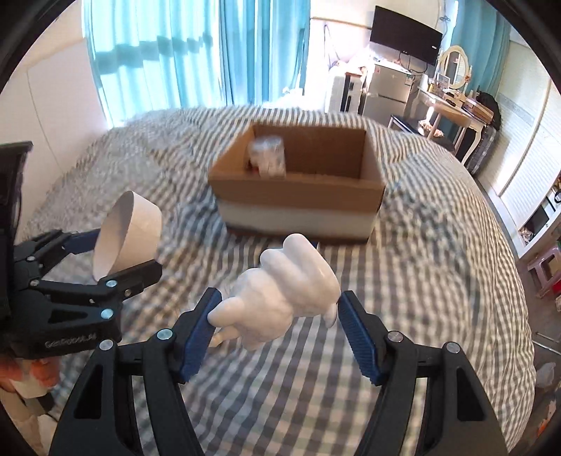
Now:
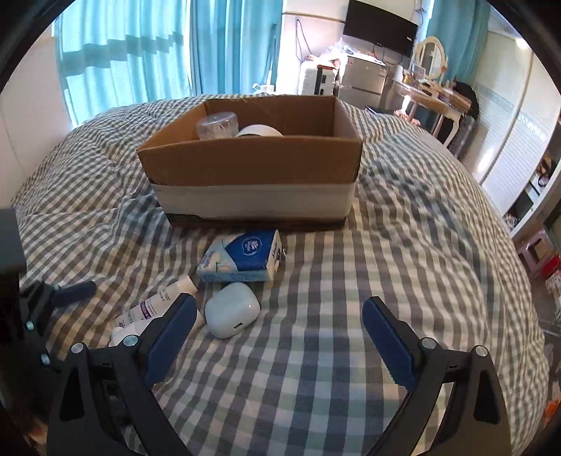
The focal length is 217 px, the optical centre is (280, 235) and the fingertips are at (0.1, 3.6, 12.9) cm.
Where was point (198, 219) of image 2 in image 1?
[254, 230]
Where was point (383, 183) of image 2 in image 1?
[400, 207]
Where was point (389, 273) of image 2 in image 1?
[396, 282]
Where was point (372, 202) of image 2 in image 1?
[390, 223]
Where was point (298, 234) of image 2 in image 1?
[333, 247]
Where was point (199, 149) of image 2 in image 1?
[259, 183]
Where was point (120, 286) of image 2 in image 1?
[184, 280]
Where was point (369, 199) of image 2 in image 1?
[387, 220]
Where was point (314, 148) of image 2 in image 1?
[350, 190]
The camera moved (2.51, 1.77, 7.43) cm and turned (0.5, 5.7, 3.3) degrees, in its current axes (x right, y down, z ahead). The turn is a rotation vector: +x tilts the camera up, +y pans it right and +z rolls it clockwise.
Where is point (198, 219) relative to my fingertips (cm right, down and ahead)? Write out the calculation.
Same point in image 1: (254, 230)
Lens distortion: too large to triangulate
Depth by eye: about 23.4 cm
Right of the camera: about -9.3 cm
Down from the camera: about -1.9 cm
From the fingertips = (right, down, depth) - fingertips = (-9.3, -1.9, 23.4) - (0.1, 3.6, 12.9) = (-9.4, -5.5, 10.5) cm
If I closed now, would that point be between the fingertips? no
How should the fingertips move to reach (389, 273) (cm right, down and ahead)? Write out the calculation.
Same point in image 1: (396, 282)
Lens distortion: too large to triangulate
Depth by eye: about 15.6 cm
Right of the camera: about 8.8 cm
Down from the camera: about 3.0 cm
From the fingertips = (right, down, depth) - fingertips = (8.8, 3.0, 15.6) - (0.1, 3.6, 12.9) = (8.7, -0.6, 2.7) cm
If I closed now, would that point be between the fingertips? no
